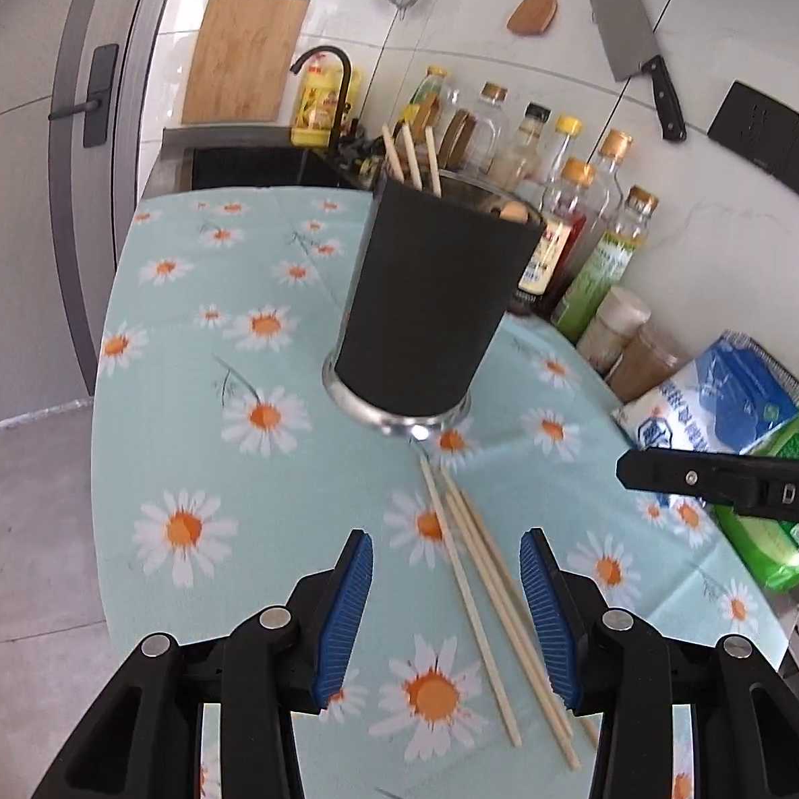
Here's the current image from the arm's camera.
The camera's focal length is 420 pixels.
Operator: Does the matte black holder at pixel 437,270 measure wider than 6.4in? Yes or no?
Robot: no
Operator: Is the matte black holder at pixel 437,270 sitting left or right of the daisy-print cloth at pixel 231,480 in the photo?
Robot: right
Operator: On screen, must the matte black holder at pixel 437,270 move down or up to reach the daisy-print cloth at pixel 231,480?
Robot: down
